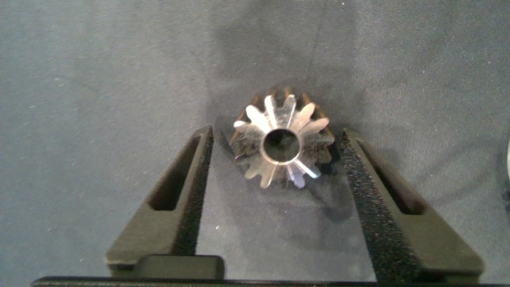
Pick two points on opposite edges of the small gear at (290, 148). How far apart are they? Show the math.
Real size ≈ 4.3 cm
Endpoints: (246, 113), (319, 172)
Size in pixels = √((319 − 246)² + (172 − 113)²) = 94 px
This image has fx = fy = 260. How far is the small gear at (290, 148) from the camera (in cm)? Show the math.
Depth = focal length × real size / size in pixels = 260 × 4.3 / 94 = 11.9 cm
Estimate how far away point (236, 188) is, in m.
0.146
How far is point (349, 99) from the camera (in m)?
0.123
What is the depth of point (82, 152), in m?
0.146
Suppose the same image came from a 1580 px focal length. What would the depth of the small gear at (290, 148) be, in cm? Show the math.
Depth = focal length × real size / size in pixels = 1580 × 4.3 / 94 = 72.3 cm
